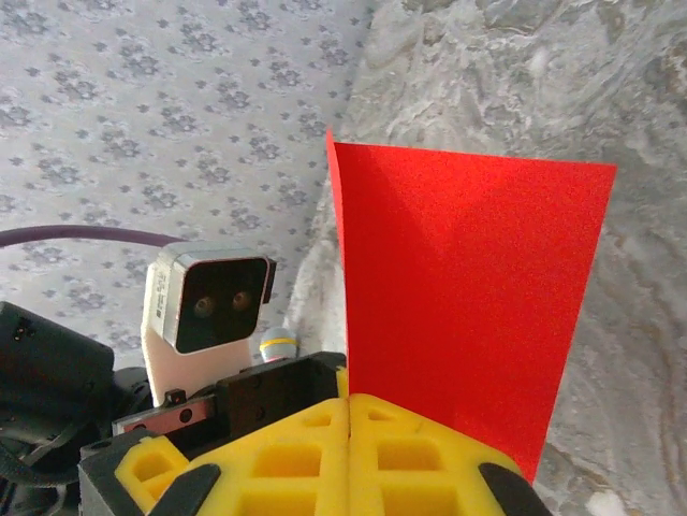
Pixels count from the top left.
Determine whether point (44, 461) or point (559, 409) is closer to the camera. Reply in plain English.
Of point (44, 461) and point (559, 409), the one in front from the camera's view is point (44, 461).

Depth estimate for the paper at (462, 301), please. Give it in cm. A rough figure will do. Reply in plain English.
In camera coordinates, the paper at (462, 301) has a depth of 10 cm.

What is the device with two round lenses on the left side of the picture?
A camera

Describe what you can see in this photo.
A robot gripper with yellow fingers is at the bottom of the picture, next to a folded red sheet that looks like paper or card. Behind it is a grey, marble-patterned surface, and at the upper left is a pale surface with a floral pattern. A small camera with a purple cable and some black robot parts are on the left.

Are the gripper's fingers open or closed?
Closed

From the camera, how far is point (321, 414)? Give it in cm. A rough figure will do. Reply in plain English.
The camera sees point (321, 414) at a depth of 8 cm.

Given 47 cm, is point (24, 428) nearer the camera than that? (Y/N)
Y

